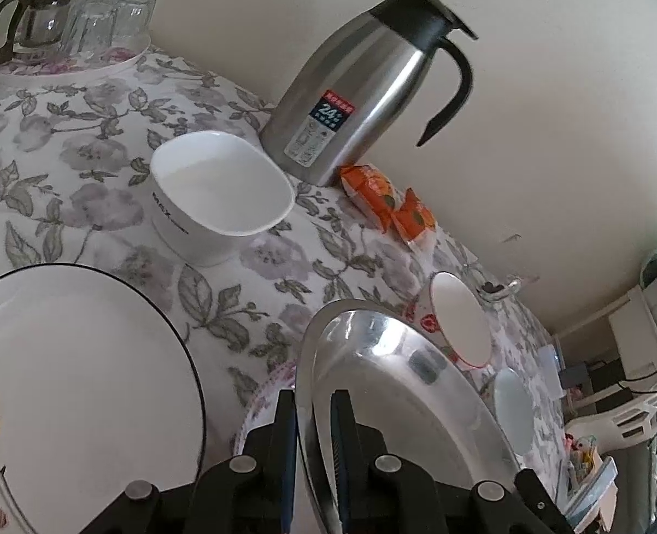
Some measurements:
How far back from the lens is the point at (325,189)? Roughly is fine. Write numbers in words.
four hundred nineteen millimetres
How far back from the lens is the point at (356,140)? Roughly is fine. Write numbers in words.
three hundred sixty-six millimetres
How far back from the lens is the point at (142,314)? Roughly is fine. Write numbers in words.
one hundred eighty-seven millimetres
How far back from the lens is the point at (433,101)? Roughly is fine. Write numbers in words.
four hundred sixty-two millimetres
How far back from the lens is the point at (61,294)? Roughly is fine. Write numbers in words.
one hundred sixty-six millimetres
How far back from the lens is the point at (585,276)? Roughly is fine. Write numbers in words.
six hundred eleven millimetres
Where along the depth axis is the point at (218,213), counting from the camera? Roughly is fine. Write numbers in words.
two hundred ninety millimetres
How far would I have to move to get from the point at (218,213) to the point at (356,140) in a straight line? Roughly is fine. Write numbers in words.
one hundred seventy-nine millimetres
